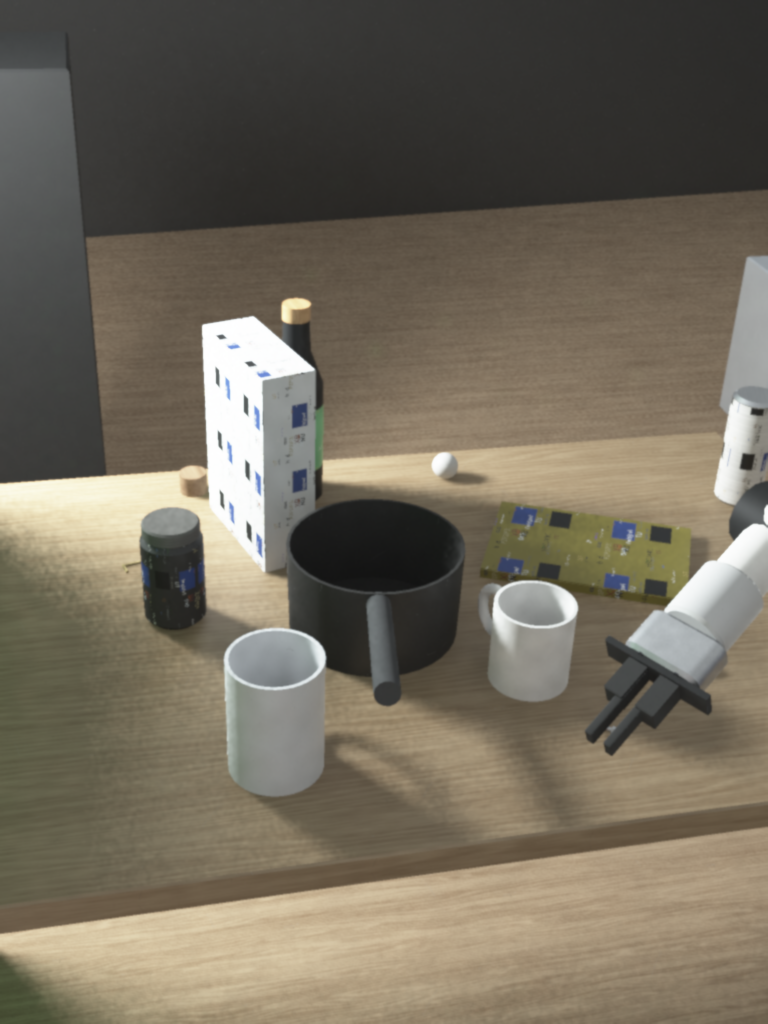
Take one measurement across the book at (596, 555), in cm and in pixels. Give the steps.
Actual size ≈ 21.2 cm
Edges: (489, 540), (688, 568)
Apparent size = √((688 - 489)² + (568 - 540)²) = 201 px
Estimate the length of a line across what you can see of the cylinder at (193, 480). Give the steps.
Actual size ≈ 3.5 cm
Edges: (193, 466), (193, 496)
Apparent size = 496 - 466 = 30 px
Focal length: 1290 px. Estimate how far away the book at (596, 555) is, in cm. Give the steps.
Depth = focal length · actual size / apparent size = 1290 · 21.2 / 201 = 136.1 cm
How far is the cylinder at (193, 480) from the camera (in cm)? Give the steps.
Depth = focal length · actual size / apparent size = 1290 · 3.5 / 30 = 150.5 cm
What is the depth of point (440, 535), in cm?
127.3
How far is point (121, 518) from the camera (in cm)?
142.5
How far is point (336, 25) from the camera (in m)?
4.44
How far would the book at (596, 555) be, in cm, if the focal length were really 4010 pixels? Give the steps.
Depth = focal length · actual size / apparent size = 4010 · 21.2 / 201 = 422.9 cm
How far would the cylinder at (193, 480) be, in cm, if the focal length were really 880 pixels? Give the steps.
Depth = focal length · actual size / apparent size = 880 · 3.5 / 30 = 102.7 cm
